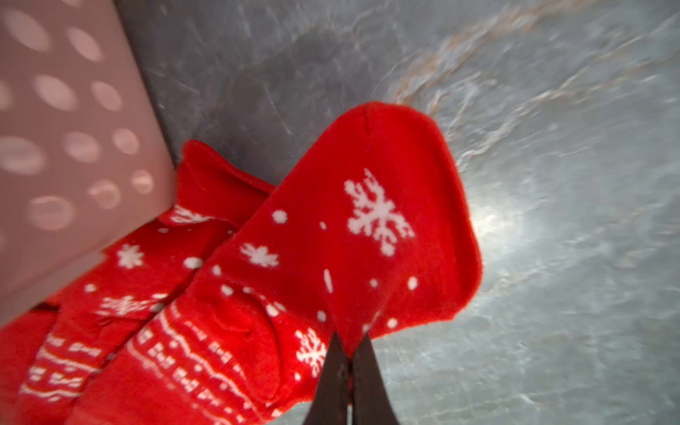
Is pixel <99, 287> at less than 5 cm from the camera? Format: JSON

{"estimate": false}

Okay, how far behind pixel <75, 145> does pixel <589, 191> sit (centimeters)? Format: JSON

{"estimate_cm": 3.4}

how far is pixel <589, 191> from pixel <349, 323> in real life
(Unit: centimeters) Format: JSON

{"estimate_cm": 12.2}

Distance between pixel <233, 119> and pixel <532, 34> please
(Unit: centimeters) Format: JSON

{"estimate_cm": 12.4}

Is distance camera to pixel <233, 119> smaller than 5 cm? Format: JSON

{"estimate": false}

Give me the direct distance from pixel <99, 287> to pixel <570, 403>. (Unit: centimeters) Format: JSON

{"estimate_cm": 28.1}

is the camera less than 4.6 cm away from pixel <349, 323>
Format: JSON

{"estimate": false}

